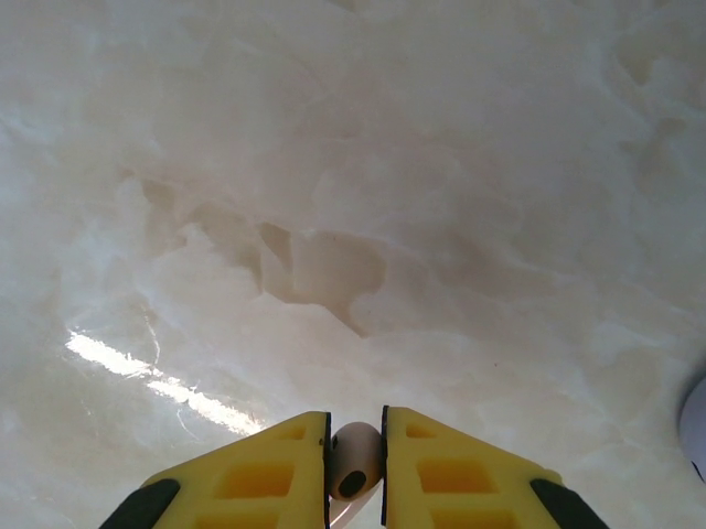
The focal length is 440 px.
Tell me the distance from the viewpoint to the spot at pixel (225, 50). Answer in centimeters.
12.1 centimeters
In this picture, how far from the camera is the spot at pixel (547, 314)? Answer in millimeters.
136 millimeters
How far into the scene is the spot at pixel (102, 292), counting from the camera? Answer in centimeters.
13.2 centimeters
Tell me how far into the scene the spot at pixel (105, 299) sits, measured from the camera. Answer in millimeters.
132 millimeters
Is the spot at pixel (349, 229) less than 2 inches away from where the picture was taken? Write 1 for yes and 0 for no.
0
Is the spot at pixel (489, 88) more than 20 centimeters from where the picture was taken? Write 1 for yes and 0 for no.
0
